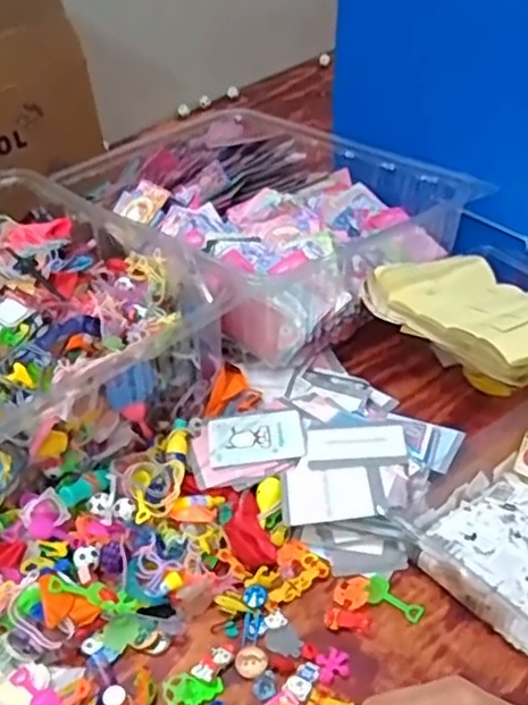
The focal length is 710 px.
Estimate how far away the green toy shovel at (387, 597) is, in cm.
56.3
